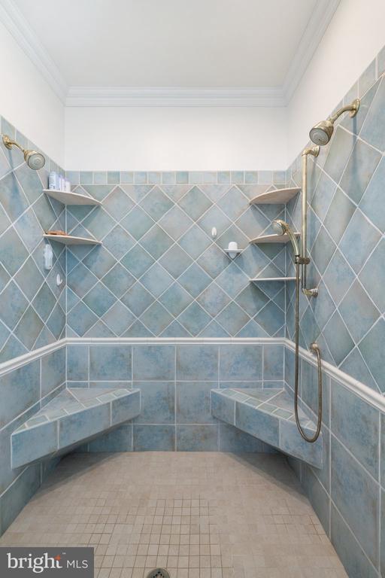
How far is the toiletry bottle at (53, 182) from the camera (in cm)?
199.5
